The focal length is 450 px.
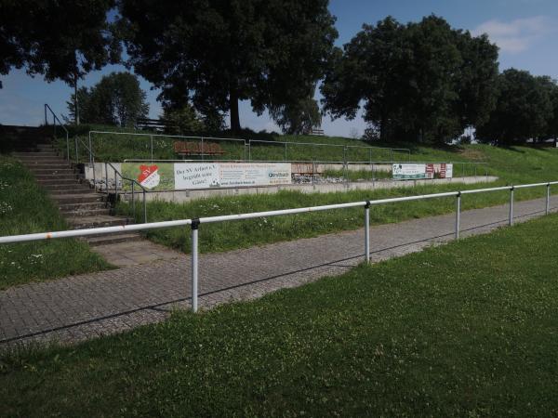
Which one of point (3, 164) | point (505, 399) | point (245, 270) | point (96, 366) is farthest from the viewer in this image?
point (3, 164)

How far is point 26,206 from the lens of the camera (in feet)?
33.8

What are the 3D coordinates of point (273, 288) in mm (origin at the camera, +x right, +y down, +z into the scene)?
(-71, 1111, 6293)

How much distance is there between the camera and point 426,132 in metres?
54.7

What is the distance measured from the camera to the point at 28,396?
326 centimetres

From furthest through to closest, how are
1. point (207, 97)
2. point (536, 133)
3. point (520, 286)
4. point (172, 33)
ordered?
point (536, 133) > point (207, 97) > point (172, 33) > point (520, 286)

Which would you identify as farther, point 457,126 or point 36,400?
point 457,126

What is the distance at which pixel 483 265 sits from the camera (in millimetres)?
7191

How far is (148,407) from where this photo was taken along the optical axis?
310cm

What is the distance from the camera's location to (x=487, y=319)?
4691 millimetres

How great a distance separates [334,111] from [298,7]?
21.2m

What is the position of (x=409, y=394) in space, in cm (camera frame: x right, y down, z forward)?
(93, 132, 321)

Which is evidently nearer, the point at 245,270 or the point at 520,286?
the point at 520,286

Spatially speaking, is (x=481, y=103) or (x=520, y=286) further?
(x=481, y=103)

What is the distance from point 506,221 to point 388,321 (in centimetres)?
1041

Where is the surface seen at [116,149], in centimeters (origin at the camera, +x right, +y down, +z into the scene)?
(-643, -238, 1786)

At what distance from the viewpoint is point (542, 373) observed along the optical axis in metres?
3.47

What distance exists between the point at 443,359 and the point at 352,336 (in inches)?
33.7

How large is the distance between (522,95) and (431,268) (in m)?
75.9

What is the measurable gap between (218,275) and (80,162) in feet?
34.3

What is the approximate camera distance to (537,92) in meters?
71.8

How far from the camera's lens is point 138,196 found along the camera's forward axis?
13211mm

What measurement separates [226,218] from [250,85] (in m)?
23.9
